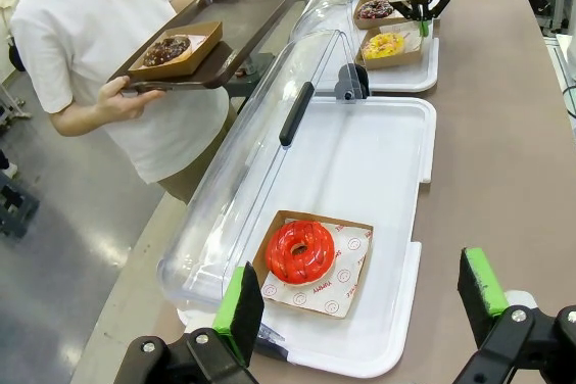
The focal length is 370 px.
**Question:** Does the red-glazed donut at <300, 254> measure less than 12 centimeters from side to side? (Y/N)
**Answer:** Y

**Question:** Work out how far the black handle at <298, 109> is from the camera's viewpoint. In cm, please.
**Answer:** In camera coordinates, the black handle at <298, 109> has a depth of 40.2 centimeters.

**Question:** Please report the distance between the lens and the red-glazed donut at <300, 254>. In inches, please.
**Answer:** The red-glazed donut at <300, 254> is at a depth of 18.5 inches.

